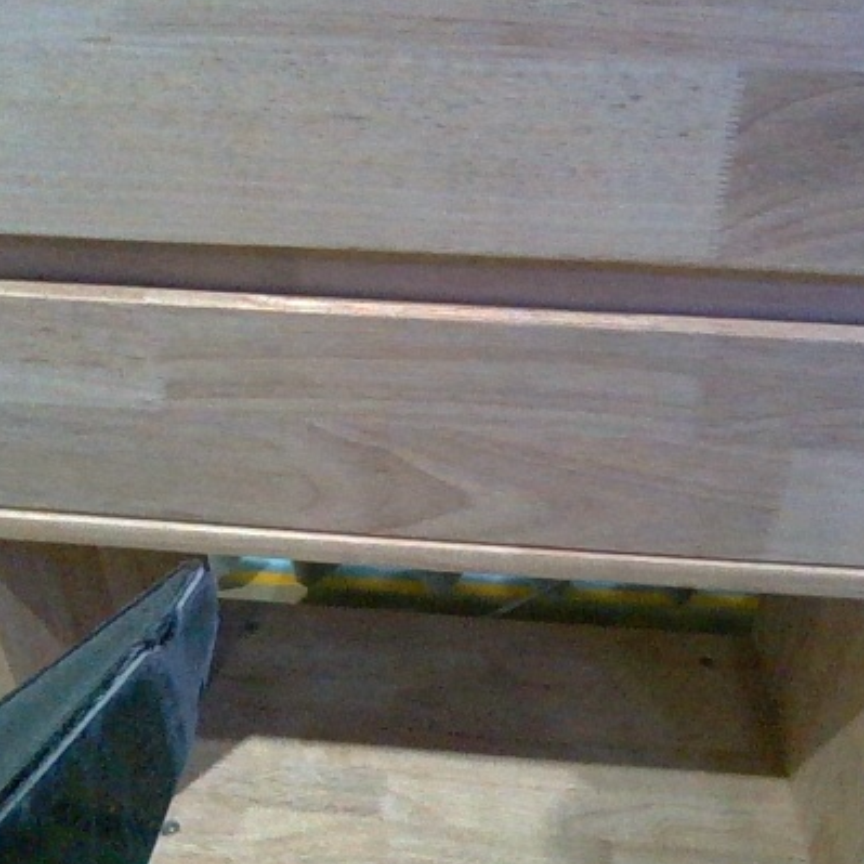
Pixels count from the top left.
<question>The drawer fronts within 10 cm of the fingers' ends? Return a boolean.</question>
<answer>False</answer>
